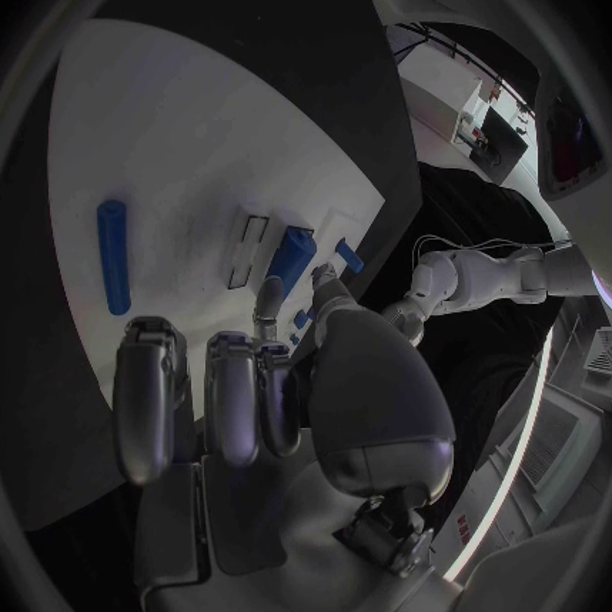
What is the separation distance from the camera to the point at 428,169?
3.737ft

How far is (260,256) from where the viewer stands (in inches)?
5.80

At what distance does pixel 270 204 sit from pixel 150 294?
0.099m

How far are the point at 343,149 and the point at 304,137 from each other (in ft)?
0.173

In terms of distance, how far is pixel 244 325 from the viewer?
213mm

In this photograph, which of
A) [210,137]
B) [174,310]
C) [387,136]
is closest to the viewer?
[210,137]

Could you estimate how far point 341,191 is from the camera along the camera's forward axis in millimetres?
195

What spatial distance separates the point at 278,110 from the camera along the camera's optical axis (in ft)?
0.308

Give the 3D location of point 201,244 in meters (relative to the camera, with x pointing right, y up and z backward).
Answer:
(-0.068, 0.033, -0.114)

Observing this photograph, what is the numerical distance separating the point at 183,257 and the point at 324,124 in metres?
0.127

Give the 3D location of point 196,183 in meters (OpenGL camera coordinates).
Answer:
(-0.059, 0.055, -0.088)

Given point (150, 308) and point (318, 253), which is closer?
point (150, 308)

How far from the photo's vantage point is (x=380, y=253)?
52.0 centimetres

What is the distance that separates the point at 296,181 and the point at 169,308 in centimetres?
12.4

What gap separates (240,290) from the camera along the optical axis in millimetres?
174

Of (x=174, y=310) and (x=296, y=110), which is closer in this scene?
(x=296, y=110)

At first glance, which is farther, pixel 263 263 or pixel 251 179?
pixel 263 263

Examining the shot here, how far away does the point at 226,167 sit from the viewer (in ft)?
0.312

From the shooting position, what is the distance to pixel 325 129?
0.128 meters

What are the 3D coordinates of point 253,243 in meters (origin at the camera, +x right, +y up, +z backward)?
(-0.038, 0.037, -0.135)

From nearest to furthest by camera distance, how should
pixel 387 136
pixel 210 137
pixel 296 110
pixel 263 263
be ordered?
pixel 210 137, pixel 296 110, pixel 263 263, pixel 387 136

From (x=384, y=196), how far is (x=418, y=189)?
0.235 meters

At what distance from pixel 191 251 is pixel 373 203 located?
25.9 cm
